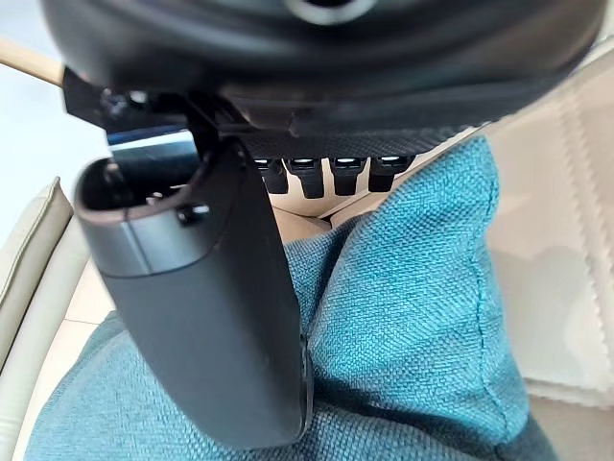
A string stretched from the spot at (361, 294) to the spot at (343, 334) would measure 1.4 centimetres.
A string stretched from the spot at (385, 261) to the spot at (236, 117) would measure 5.0 centimetres.
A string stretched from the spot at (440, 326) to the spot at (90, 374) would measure 18.1 centimetres.
